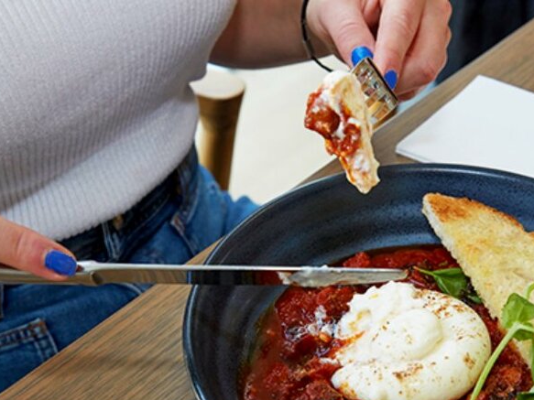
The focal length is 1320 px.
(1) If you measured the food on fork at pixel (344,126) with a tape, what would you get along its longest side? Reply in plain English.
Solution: Best guess, 5.3 cm.
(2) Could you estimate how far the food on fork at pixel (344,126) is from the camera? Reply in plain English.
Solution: Looks like 56.4 cm.
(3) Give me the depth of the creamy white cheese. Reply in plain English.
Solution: 55.1 cm from the camera.
